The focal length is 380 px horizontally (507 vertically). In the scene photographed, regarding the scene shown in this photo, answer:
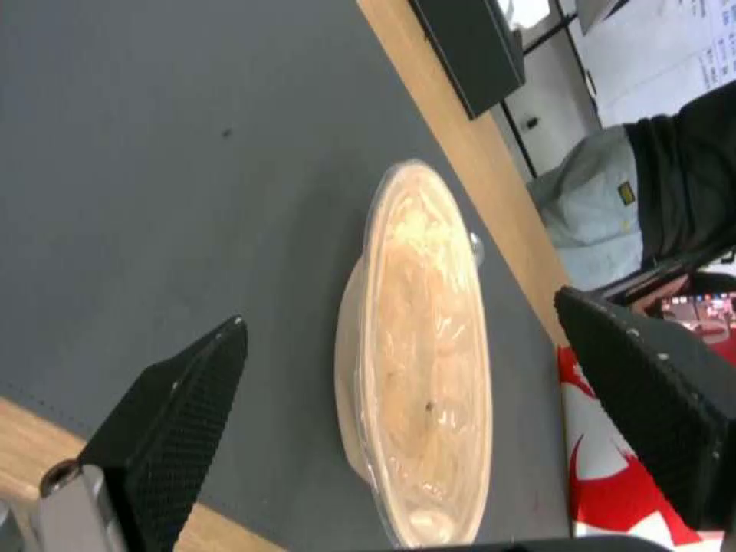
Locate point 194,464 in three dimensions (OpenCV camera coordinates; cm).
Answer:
(-4.1, 3.2, 8.9)

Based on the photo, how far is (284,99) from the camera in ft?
0.927

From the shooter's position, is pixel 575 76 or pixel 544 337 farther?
pixel 575 76

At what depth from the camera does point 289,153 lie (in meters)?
0.274

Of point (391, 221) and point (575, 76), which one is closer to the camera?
point (391, 221)

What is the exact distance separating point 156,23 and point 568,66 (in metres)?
2.830

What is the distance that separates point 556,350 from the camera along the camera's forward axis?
26.39 inches

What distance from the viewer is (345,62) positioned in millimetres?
360

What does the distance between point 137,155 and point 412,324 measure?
0.205 m

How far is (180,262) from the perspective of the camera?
19.5cm

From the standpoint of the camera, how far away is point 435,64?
21.62 inches

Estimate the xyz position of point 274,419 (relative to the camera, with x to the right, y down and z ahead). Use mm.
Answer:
(-54, 59, 215)

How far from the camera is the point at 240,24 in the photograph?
265 millimetres

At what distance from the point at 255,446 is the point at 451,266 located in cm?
18.6

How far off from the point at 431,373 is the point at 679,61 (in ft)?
8.816

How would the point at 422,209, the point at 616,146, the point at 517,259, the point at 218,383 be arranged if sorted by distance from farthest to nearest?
the point at 616,146 > the point at 517,259 > the point at 422,209 > the point at 218,383

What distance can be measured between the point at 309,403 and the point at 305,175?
12.6 centimetres

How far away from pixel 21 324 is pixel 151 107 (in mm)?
104

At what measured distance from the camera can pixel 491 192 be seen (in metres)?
0.611

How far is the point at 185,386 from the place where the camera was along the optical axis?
86 millimetres

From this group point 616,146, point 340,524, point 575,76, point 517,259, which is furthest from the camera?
point 575,76

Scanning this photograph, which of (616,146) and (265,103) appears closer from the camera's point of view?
(265,103)

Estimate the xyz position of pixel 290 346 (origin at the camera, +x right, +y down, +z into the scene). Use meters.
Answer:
(-0.048, 0.030, 0.235)
